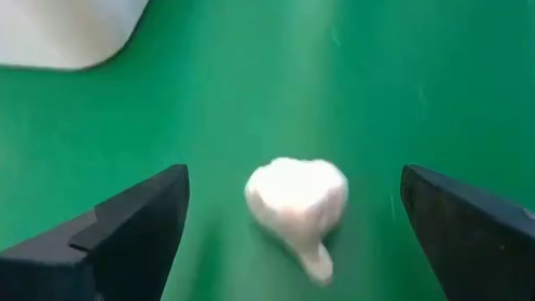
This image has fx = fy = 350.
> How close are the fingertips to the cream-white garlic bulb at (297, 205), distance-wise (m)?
Something like 0.009 metres.
